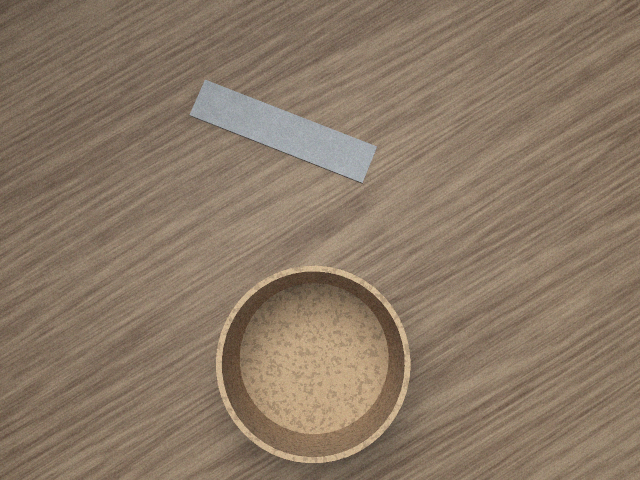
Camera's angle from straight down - 7°
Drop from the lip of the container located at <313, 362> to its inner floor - 7 cm
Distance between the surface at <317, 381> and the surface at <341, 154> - 15 cm
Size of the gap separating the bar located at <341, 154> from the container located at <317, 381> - 7 cm
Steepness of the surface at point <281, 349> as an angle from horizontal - 0°
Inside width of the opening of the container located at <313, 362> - 10 cm
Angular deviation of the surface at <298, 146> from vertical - 90°
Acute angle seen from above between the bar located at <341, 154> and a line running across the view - 22°
